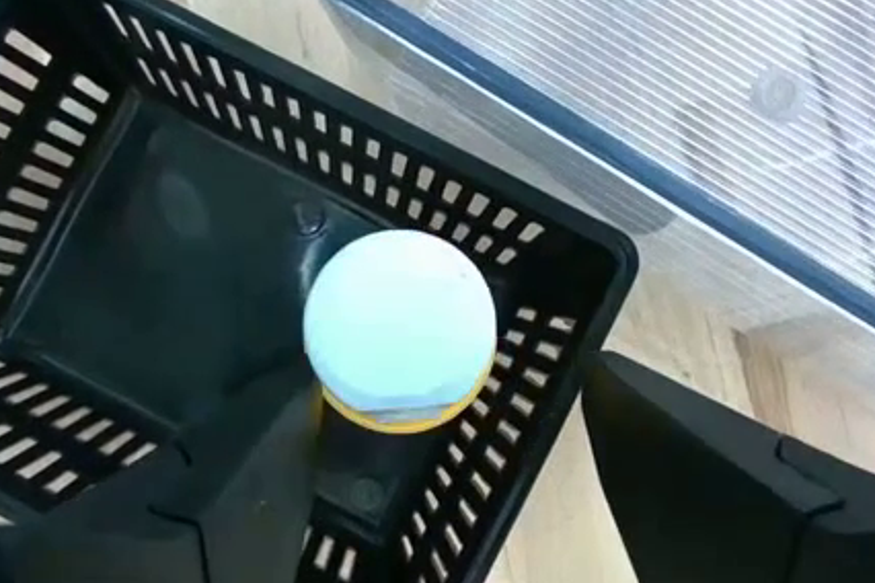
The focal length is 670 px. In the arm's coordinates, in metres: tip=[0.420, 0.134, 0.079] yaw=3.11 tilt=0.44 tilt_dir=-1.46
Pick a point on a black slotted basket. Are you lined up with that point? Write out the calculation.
Black slotted basket: pixel (60, 300)
Spot straight below the gripper: (472, 390)
Error right in the picture ≈ -0.116 m
Error up in the picture ≈ 0.017 m
Picture right, in the arm's axes = (cos(yaw), sin(yaw)) = (cos(3.11), sin(3.11)) = (-1.000, 0.032)
Picture up, in the arm's axes = (-sin(yaw), cos(yaw)) = (-0.032, -1.000)
Move = error right × picture right + error up × picture up = -0.116 × (-1.000, 0.032) + 0.017 × (-0.032, -1.000) = (0.115, -0.021) m
Goal = tip + move = (0.420, 0.134) + (0.115, -0.021) = (0.535, 0.113) m
Length of the move = √(0.115² + (-0.021)²) = 0.117 m
Lined up (within 0.02 m)? 0.117 ≥ 0.02, so no
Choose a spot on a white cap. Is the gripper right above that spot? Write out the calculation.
White cap: pixel (399, 321)
Spot straight below the gripper: (472, 390)
Error right in the picture ≈ -0.010 m
Error up in the picture ≈ 0.011 m
Picture right, in the arm's axes = (cos(yaw), sin(yaw)) = (cos(3.11), sin(3.11)) = (-1.000, 0.032)
Picture up, in the arm's axes = (-sin(yaw), cos(yaw)) = (-0.032, -1.000)
Move = error right × picture right + error up × picture up = -0.010 × (-1.000, 0.032) + 0.011 × (-0.032, -1.000) = (0.010, -0.011) m
Goal = tip + move = (0.420, 0.134) + (0.010, -0.011) = (0.430, 0.123) m
Length of the move = √(0.010² + (-0.011)²) = 0.015 m
Lined up (within 0.02 m)? 0.015 < 0.02, so yes
